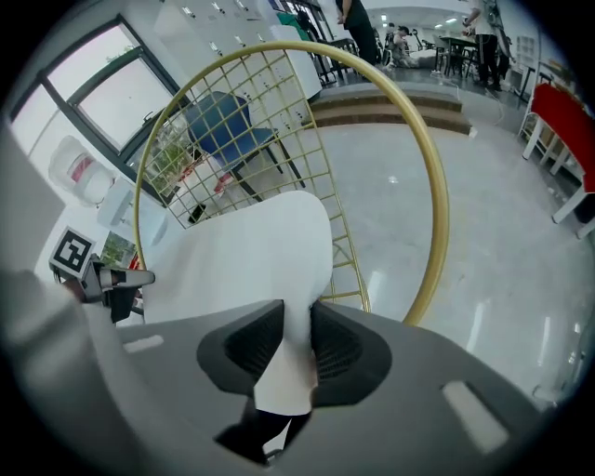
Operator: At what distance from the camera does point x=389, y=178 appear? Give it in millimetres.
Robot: 743mm
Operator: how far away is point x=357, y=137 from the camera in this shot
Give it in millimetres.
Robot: 1059mm
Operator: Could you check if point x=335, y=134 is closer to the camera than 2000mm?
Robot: Yes
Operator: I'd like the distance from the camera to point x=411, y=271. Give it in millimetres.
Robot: 491mm
